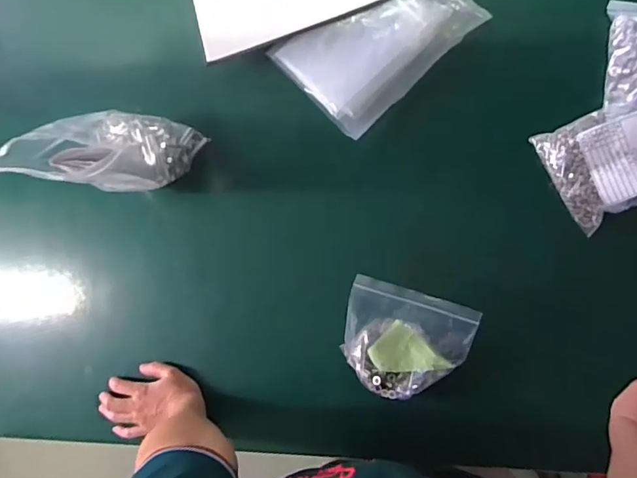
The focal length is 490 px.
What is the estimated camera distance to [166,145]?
675 millimetres

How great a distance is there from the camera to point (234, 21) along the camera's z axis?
70.6 cm

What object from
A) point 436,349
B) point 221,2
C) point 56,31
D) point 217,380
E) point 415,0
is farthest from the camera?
point 56,31

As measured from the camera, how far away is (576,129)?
0.571 m

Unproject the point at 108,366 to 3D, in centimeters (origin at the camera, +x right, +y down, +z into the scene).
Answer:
(-30.1, 18.4, 74.5)

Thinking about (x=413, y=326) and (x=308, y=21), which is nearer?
(x=413, y=326)

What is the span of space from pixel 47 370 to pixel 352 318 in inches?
18.74

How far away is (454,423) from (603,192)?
43.6 cm

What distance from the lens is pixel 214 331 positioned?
0.802 meters

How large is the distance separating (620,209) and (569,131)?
0.377 feet

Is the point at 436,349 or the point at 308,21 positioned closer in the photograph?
the point at 436,349

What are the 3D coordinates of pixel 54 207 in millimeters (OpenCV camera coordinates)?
(-411, -49, 819)

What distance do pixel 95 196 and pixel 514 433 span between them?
74.4cm

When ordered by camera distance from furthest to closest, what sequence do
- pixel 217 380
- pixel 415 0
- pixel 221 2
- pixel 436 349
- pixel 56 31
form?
pixel 56 31
pixel 217 380
pixel 221 2
pixel 415 0
pixel 436 349

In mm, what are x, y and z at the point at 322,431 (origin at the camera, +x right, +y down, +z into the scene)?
(9, 321, 818)

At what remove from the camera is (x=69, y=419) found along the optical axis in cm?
73.8

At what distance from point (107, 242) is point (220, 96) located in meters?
0.277

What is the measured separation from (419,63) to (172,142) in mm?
353

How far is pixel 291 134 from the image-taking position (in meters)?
0.799

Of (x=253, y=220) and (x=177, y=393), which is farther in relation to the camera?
(x=253, y=220)

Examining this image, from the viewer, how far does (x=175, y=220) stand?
30.44 inches

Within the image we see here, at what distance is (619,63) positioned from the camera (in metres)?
0.570

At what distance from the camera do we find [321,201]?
0.839 m
